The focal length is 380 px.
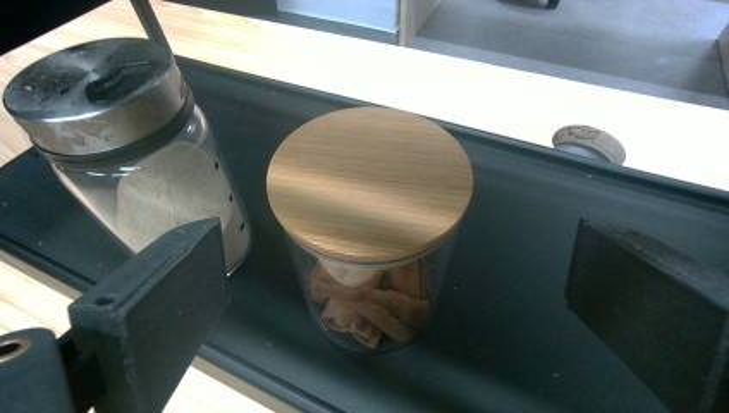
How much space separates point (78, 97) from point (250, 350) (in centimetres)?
11.5

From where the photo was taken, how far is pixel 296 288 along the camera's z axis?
0.182 metres

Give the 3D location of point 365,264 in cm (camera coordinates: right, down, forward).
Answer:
(0.0, 1.6, 10.3)

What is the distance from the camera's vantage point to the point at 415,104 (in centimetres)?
28.9

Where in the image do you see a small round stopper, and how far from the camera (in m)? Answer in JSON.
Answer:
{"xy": [590, 143], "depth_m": 0.259}

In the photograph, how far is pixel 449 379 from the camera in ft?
0.510

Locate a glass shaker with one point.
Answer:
(129, 143)

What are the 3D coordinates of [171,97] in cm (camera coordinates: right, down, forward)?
(-6.4, -3.6, 12.3)

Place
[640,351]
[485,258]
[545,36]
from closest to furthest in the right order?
1. [640,351]
2. [485,258]
3. [545,36]

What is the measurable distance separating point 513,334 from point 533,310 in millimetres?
16

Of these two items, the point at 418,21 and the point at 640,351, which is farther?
the point at 418,21

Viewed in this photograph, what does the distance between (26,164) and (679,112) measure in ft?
1.502

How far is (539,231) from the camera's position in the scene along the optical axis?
20.0cm

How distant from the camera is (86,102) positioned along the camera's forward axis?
112 millimetres

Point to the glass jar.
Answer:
(368,226)

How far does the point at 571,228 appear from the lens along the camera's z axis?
201 millimetres

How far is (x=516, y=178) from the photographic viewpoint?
0.735 feet

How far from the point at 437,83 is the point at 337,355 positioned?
0.231m

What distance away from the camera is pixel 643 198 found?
0.211 m

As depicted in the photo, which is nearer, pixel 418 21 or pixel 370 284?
pixel 370 284
